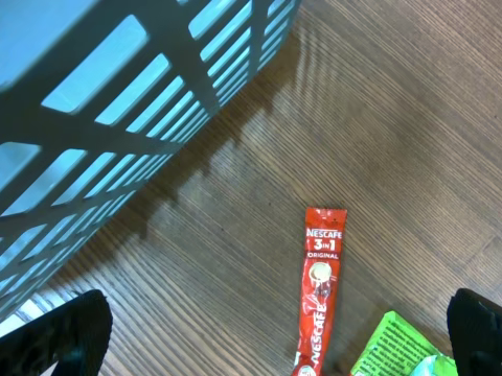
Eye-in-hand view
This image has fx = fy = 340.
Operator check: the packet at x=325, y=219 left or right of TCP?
right
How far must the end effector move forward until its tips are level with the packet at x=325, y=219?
175 mm
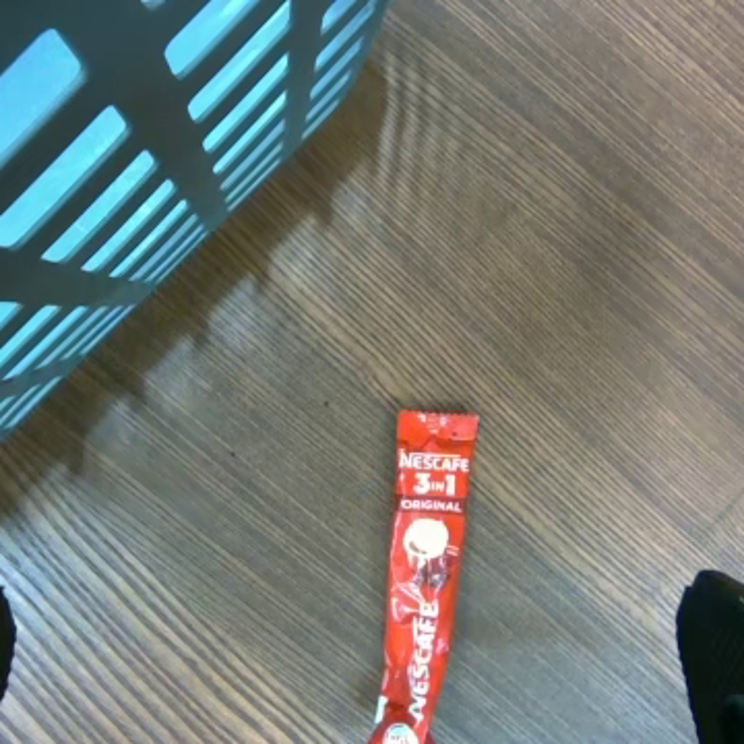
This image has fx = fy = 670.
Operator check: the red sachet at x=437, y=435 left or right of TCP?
right
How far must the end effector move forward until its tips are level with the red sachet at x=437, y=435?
174 mm
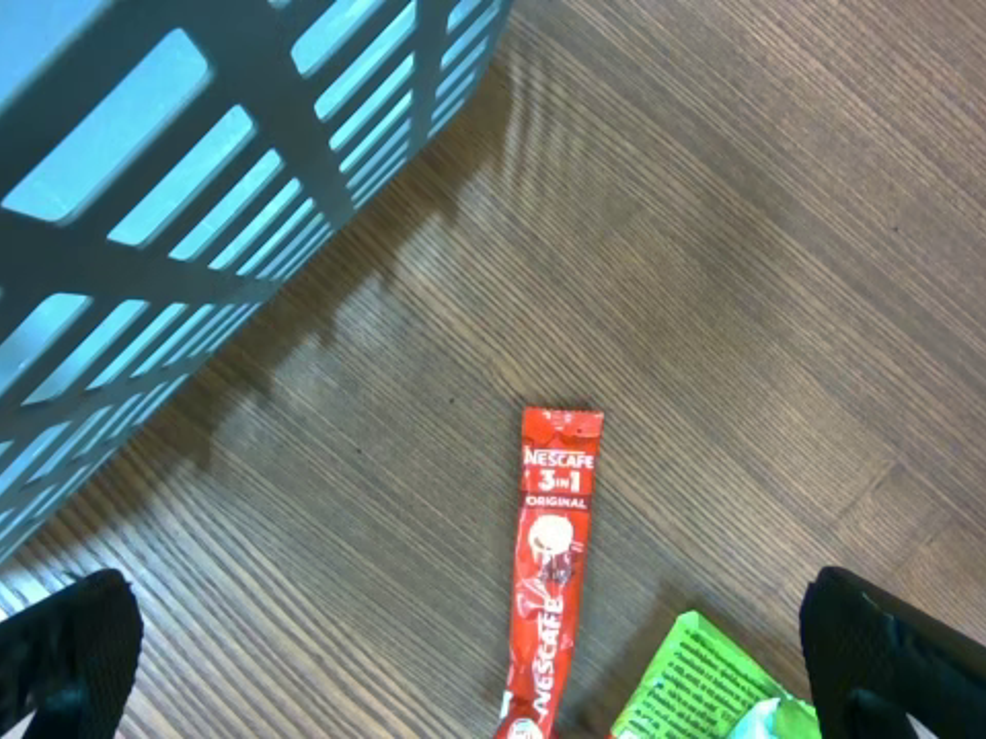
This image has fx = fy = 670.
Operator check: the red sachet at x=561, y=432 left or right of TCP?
right
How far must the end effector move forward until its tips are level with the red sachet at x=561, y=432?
174 mm
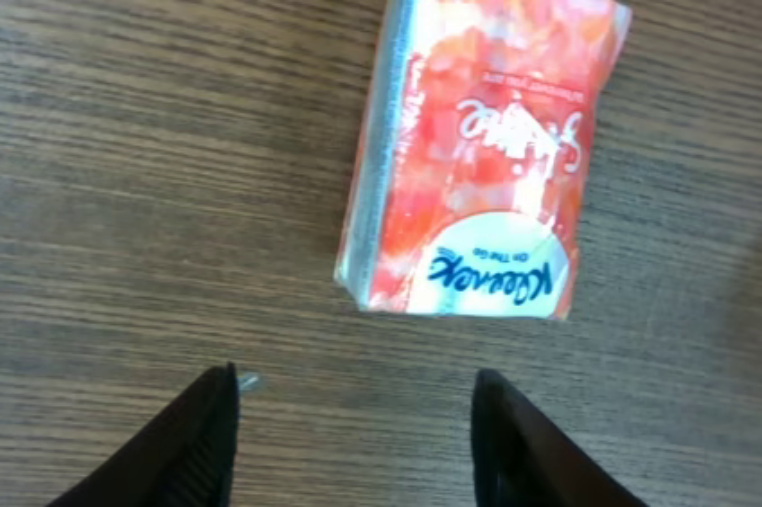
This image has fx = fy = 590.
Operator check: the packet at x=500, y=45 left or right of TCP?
right
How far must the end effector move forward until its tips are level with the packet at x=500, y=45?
47 mm
